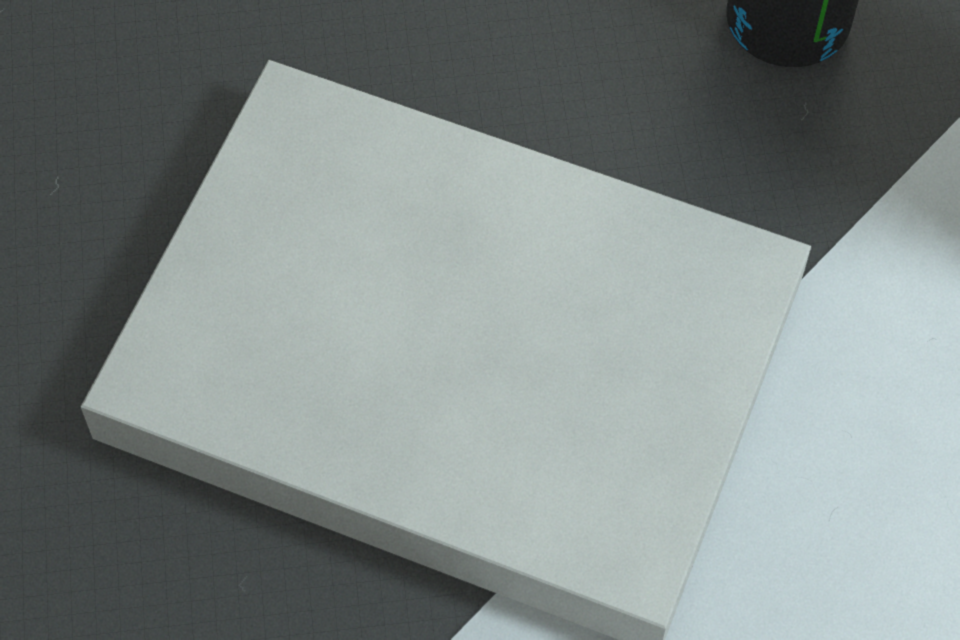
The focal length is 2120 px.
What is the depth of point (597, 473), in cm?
76.9
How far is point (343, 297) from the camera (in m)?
0.802
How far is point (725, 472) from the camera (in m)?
0.774
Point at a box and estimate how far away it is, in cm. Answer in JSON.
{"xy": [453, 351], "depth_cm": 79.2}
